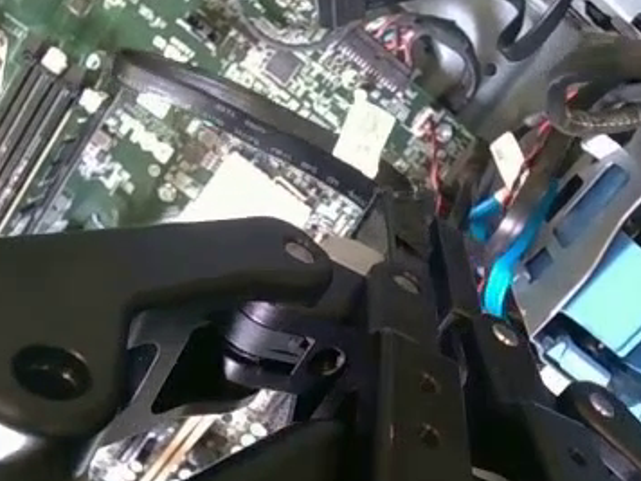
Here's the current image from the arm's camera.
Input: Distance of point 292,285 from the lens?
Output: It's 10.5 cm away.
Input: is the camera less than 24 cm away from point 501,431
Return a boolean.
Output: true
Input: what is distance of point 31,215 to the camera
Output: That's 33.0 cm.
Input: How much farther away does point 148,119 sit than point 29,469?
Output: Depth difference is 25.6 cm.
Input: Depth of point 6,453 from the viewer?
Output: Around 6.6 cm.
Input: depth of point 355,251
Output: 13.0 cm.
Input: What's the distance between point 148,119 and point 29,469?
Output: Estimated: 27.1 cm.
